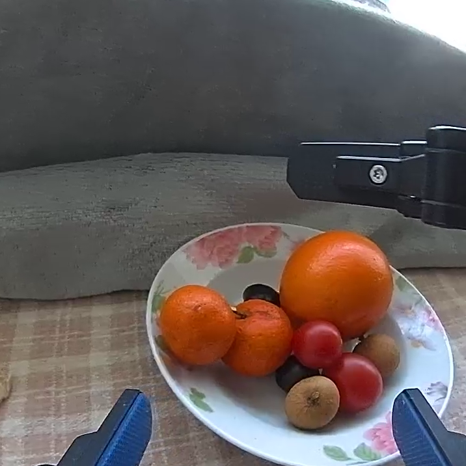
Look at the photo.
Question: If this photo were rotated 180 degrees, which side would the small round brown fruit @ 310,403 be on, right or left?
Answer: left

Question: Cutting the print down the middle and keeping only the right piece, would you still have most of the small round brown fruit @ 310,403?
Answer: yes

